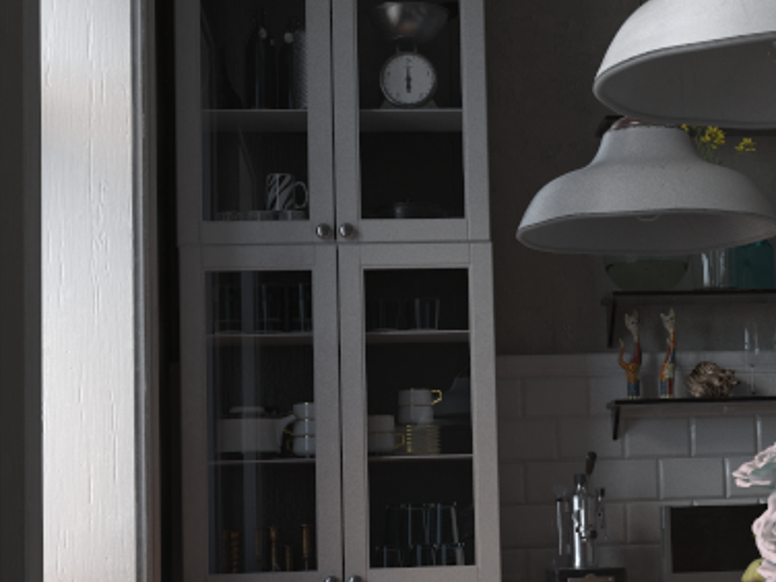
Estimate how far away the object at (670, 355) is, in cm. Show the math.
Endpoints: (669, 309), (668, 398)
Physical size ≈ 24.9 cm
Size in pixels = sqrt((669 - 668)^2 + (398 - 309)^2) = 89 px
Focal length ≈ 1830 px
Depth = focal length * physical size / size in pixels = 1830 * 24.9 / 89 = 512.0 cm
